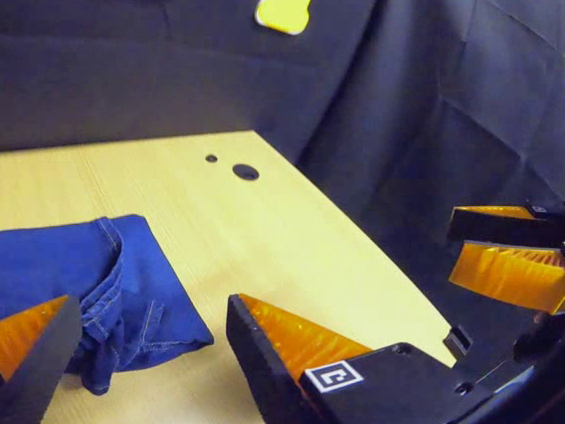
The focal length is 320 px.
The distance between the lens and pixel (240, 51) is 18.1 inches.
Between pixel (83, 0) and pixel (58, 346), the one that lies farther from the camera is pixel (83, 0).
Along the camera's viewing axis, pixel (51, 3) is 7.5 inches out.
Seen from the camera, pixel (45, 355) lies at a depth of 3.2 inches.
